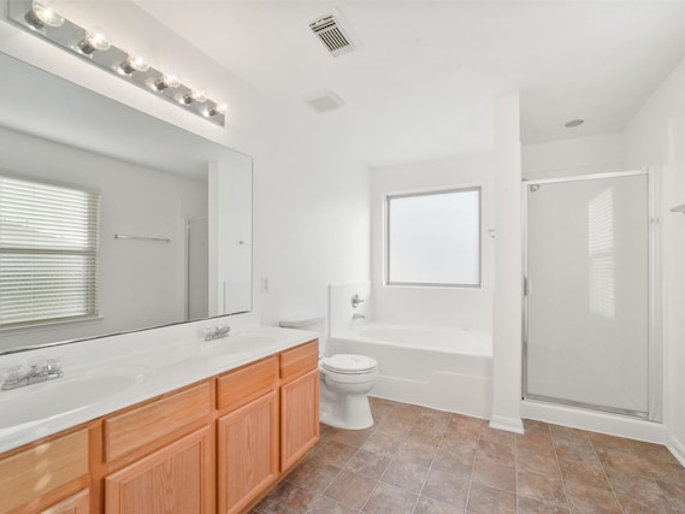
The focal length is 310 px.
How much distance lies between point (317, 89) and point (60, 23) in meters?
1.39

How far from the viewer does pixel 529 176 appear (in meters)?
3.26

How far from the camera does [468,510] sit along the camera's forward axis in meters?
1.53

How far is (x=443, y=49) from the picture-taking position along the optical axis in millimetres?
1816

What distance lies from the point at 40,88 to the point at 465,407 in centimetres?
319

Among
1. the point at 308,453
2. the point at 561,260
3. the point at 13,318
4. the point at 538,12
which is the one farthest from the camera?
the point at 561,260

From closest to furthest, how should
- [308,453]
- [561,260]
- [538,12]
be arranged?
[538,12] < [308,453] < [561,260]

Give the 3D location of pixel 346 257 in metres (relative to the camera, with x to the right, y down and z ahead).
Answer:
(0.05, 0.00, 3.46)

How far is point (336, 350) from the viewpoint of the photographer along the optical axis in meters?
3.10

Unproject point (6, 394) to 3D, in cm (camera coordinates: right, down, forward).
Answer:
(-110, 45, 106)

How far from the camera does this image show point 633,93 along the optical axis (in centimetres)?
222

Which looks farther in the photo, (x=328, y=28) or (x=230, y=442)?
(x=328, y=28)

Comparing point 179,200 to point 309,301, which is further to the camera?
point 309,301

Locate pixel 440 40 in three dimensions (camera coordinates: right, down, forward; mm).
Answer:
(563, -1235, 1739)

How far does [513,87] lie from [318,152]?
1.67 m

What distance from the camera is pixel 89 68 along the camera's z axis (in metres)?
1.38

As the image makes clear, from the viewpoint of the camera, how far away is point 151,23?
1.62 metres

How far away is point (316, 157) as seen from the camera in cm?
291

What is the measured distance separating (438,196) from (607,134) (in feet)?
5.64

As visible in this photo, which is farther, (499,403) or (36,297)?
(499,403)

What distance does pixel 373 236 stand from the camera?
4114 mm

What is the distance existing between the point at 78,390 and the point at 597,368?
319cm

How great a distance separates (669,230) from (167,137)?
3.27 meters
